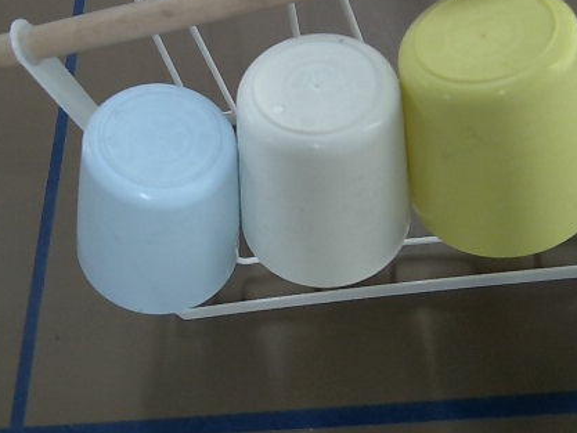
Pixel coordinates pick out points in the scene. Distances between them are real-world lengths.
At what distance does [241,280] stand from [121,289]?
11.4 centimetres

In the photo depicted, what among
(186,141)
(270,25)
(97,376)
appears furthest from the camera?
(270,25)

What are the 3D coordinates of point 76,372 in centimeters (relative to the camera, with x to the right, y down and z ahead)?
(-12.6, 9.3, 37.6)

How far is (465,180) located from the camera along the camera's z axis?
23.0cm

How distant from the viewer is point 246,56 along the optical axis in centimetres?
44.5

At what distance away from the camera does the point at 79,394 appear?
14.57 inches

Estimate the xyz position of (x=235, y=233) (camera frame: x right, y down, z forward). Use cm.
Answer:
(-2.2, 0.7, 26.4)

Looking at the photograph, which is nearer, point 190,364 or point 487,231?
point 487,231

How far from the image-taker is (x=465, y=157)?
0.222 meters

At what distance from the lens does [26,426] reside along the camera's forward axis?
37.0 centimetres

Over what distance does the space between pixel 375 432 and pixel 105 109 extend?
204 millimetres

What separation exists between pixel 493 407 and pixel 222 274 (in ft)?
0.486

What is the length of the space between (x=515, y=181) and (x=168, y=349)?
22.4 cm

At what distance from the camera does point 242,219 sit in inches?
10.37

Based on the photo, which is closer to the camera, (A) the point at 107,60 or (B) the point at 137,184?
(B) the point at 137,184

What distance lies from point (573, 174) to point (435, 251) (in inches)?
5.01

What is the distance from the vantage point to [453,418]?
31.7 cm

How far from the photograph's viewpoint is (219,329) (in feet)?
1.198

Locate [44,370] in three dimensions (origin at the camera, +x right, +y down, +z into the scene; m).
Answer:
(-0.148, 0.093, 0.383)

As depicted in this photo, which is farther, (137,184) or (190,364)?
(190,364)

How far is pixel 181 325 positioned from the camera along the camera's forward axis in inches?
14.64

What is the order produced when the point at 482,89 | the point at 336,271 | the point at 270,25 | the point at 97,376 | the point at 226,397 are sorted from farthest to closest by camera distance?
1. the point at 270,25
2. the point at 97,376
3. the point at 226,397
4. the point at 336,271
5. the point at 482,89

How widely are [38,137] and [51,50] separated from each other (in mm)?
234
